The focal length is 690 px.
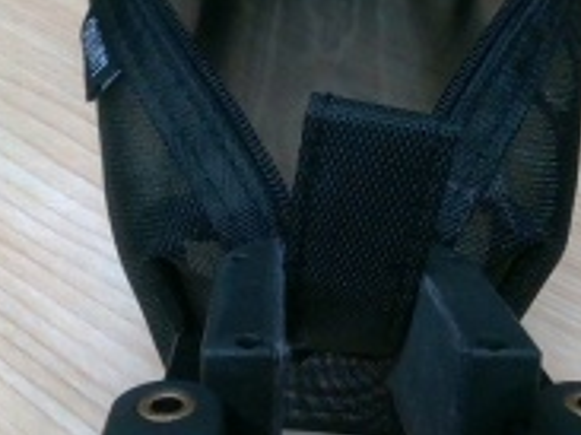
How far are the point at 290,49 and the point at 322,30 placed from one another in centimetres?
1.6

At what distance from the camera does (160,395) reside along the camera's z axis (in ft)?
0.23

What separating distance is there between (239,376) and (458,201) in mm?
42

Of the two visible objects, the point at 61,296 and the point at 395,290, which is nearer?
the point at 395,290

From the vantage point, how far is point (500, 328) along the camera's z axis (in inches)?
3.03

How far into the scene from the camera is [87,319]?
165 millimetres

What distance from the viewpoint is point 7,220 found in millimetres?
186

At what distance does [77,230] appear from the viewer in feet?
0.60

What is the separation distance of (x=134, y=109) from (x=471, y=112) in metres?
0.05

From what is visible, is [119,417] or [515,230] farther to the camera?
[515,230]

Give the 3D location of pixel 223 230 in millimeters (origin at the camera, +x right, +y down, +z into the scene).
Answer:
(-9, 2, 95)

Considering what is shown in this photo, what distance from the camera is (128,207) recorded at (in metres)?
0.10

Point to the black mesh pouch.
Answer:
(347, 93)

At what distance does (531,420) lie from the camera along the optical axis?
72 millimetres

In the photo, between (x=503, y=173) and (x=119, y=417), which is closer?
(x=119, y=417)

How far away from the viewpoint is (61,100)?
221 millimetres

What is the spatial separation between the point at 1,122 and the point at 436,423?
0.588 ft

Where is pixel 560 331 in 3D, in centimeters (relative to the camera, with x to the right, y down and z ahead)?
(6.4, 2.7, 16.4)
